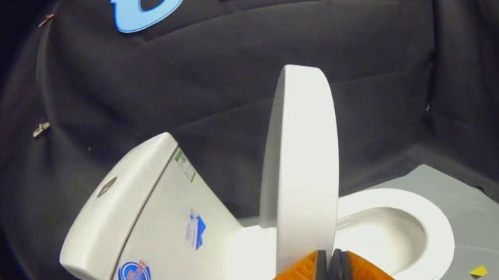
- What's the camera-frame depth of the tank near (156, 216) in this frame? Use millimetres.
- 283 millimetres
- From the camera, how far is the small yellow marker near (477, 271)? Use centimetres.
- 31.9 centimetres
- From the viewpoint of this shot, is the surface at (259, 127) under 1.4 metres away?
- Yes
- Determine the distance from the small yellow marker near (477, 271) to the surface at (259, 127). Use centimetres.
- 97.8 centimetres
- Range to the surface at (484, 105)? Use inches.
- 21.6 inches
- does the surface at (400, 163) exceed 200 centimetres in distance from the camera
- No
